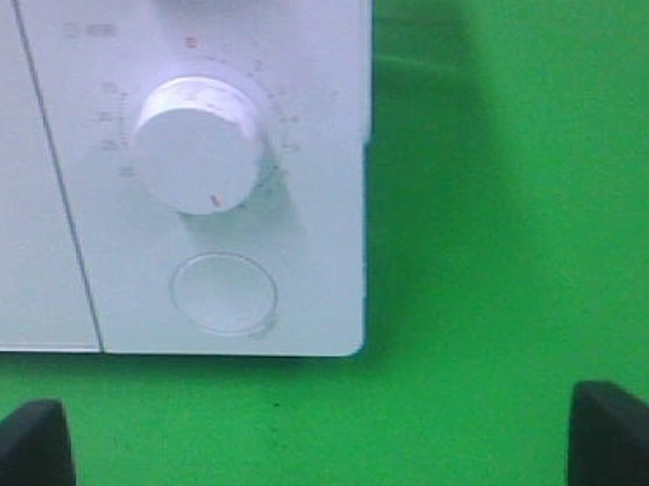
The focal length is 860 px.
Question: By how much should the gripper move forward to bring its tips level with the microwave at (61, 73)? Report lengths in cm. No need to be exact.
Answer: 14 centimeters

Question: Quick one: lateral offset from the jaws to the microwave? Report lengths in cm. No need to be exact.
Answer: Left by 7 centimeters

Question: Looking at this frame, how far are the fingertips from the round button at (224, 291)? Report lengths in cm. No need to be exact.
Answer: 17 centimeters

